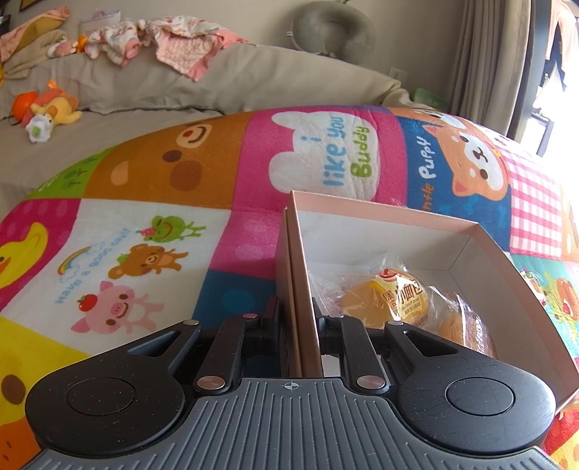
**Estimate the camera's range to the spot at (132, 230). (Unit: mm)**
Depth: 259 millimeters.

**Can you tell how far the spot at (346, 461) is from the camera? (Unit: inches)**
About 1.4 inches.

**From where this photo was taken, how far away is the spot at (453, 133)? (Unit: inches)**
Approximately 13.4 inches.

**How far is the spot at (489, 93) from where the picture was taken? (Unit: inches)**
About 23.4 inches from the camera.

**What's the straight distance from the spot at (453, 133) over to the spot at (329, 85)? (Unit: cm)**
Estimated: 59.4 centimeters.

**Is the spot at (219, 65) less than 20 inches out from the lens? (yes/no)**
No

